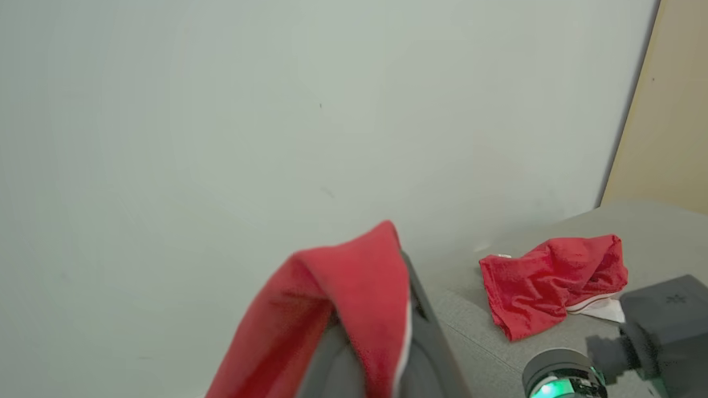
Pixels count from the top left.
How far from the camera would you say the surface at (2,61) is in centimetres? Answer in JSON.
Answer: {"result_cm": 44.8}
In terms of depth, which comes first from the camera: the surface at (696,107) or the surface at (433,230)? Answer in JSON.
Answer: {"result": "surface at (433,230)"}
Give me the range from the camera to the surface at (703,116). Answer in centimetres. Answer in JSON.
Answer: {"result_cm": 118.8}
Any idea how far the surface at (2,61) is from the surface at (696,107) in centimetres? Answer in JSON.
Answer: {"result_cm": 167.5}
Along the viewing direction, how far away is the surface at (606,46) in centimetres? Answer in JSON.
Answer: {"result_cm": 125.4}
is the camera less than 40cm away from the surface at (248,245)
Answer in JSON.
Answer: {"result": false}
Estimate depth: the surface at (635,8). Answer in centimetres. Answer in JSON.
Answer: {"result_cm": 127.3}
